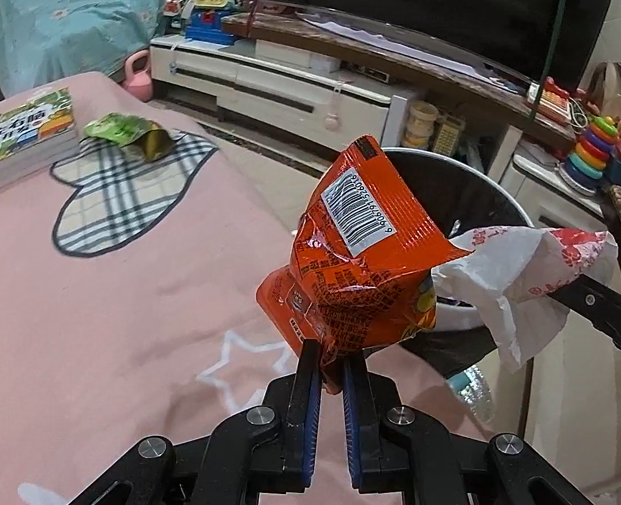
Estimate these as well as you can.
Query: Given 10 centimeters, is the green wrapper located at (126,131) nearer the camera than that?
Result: No.
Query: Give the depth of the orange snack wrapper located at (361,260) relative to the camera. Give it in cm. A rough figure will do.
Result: 10 centimeters.
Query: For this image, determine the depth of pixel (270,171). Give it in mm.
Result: 1166 millimeters.
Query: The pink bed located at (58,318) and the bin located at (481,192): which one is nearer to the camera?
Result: The pink bed.
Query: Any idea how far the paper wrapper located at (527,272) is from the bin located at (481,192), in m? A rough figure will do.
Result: 0.24 meters.
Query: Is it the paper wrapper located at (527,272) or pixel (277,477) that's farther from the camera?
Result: The paper wrapper located at (527,272).
